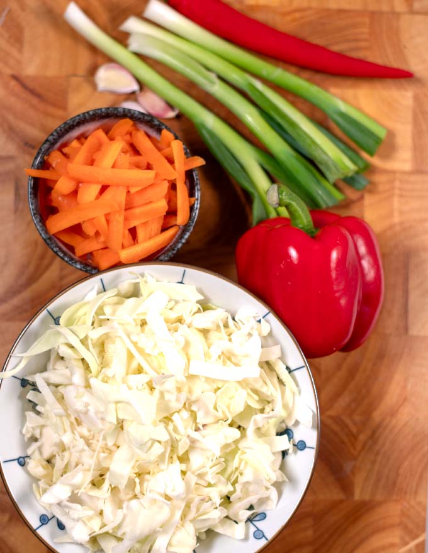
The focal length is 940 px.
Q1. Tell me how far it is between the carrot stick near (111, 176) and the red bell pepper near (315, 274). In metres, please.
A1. About 0.130 metres apart.

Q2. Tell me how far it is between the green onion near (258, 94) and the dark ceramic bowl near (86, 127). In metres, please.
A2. About 0.110 metres apart.

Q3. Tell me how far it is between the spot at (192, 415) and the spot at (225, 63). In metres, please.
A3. About 0.227 metres apart.

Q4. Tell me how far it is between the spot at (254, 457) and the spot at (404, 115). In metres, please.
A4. About 0.249 metres apart.

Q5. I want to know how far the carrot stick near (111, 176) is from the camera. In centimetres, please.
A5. It's roughly 53.3 centimetres from the lens.

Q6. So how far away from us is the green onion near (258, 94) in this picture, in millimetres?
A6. I'd say 592 millimetres.

